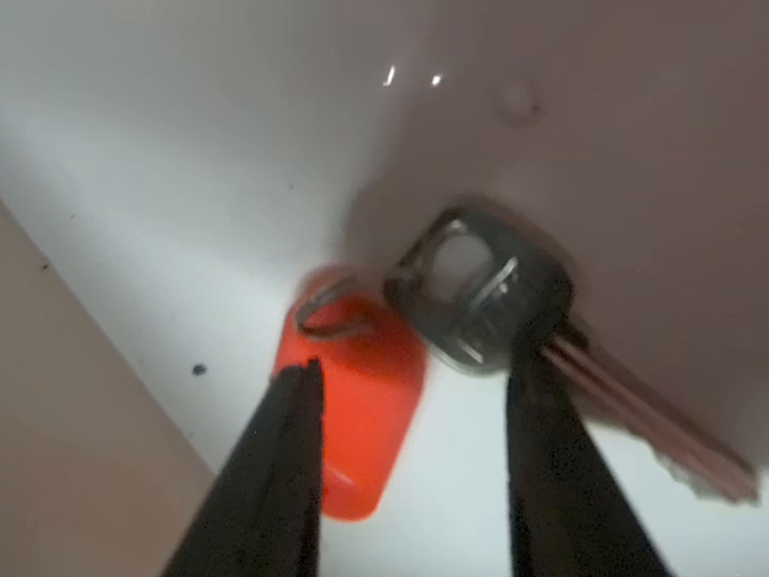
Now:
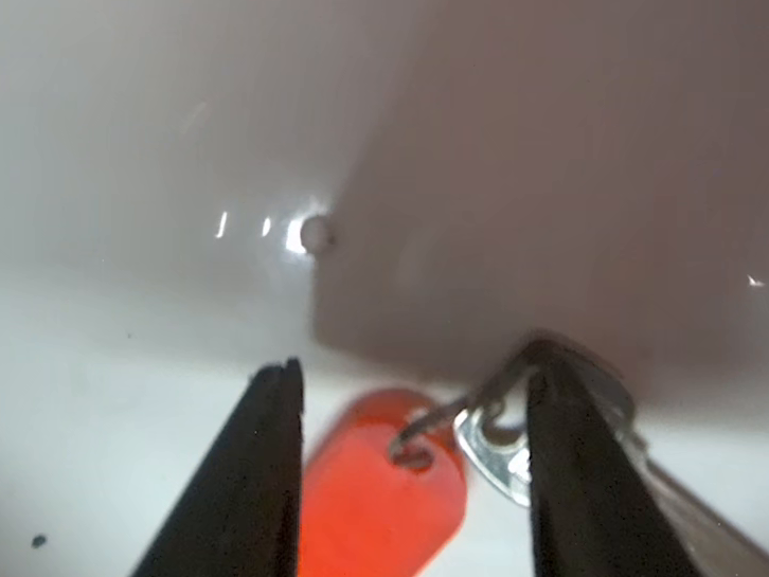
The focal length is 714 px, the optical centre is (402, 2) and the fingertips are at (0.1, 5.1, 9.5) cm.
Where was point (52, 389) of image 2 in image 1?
[207, 227]
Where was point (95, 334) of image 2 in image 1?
[248, 178]
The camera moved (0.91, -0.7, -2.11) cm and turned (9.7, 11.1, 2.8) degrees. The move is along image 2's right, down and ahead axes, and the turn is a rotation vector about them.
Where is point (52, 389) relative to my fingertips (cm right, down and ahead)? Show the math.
Match in image 1: (207, 227)
Lens distortion: small, but non-square pixels can throw off triangulation
Estimated depth: about 11.6 cm
Right of the camera: about -5.7 cm
Down from the camera: about 5.9 cm
From the fingertips = (right, down, depth) - fingertips = (-5.7, 5.9, 11.6) - (0.1, 5.1, 9.5) = (-5.8, 0.8, 2.1) cm
Between the fingers? no
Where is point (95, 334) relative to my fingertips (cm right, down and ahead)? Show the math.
Match in image 1: (248, 178)
Lens distortion: small
With the camera's turn undone = (248, 178) rotated by (-9.7, -11.1, -2.8) degrees = (93, 342)
Parallax in y = 342 - 334 = 8 px, too small to triangulate
Estimated depth: about 11.3 cm
Right of the camera: about -4.9 cm
Down from the camera: about 4.9 cm
From the fingertips = (right, down, depth) - fingertips = (-4.9, 4.9, 11.3) - (0.1, 5.1, 9.5) = (-5.0, -0.2, 1.8) cm
Between the fingers? no
